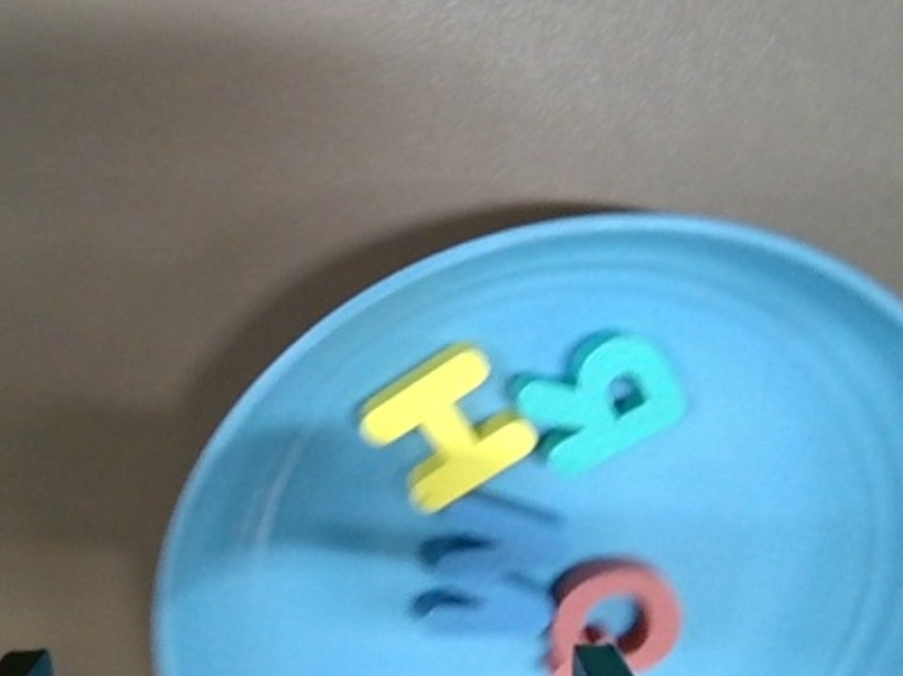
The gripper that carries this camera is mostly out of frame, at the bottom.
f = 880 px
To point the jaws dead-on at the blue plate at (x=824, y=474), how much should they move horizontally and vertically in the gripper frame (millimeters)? Right: 120 millimeters / up: 21 millimeters
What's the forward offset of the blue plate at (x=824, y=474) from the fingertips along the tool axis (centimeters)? ~4.9 centimeters
